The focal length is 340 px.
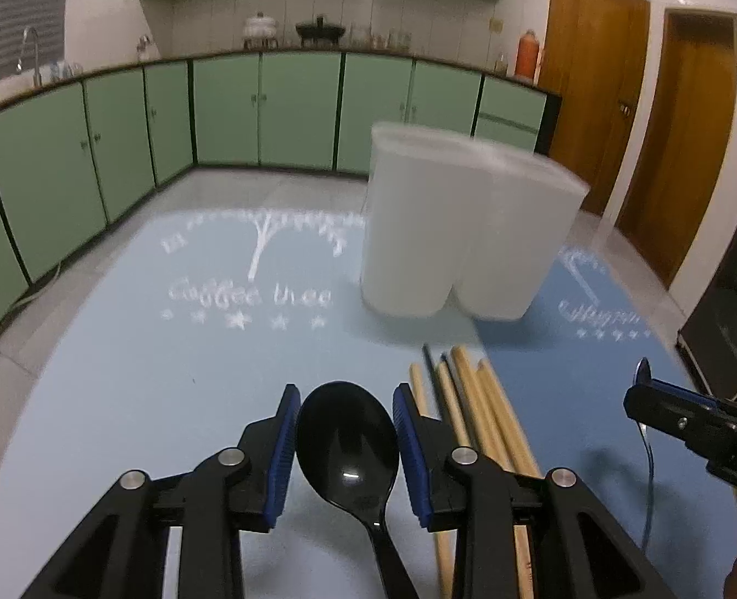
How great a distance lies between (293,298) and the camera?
9.76 inches

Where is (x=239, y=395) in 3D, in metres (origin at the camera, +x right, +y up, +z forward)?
(-0.074, -0.056, 0.178)

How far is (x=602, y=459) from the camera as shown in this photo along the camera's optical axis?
0.165 metres

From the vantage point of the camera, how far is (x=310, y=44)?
5.211 feet

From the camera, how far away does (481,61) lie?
1739mm

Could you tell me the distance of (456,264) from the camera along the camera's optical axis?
0.231 metres

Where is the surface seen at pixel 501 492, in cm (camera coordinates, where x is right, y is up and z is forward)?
(3.2, -4.5, 6.5)

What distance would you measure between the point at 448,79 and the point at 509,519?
186.9 centimetres

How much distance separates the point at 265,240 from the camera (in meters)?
0.302

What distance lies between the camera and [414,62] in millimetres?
1412

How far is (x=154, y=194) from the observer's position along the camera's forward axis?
61.39 inches

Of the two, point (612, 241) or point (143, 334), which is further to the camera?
point (612, 241)

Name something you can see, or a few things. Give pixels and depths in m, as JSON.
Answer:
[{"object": "light blue mat", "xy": [126, 371], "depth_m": 0.173}, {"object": "white two-lobed holder", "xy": [467, 228], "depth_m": 0.207}, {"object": "black plastic spoon", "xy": [346, 448], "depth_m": 0.105}]

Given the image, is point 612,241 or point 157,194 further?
point 612,241

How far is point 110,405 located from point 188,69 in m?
2.151

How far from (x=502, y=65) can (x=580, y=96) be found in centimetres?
90.1

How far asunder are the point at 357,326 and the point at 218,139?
2054mm

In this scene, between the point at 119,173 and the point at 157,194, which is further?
the point at 157,194
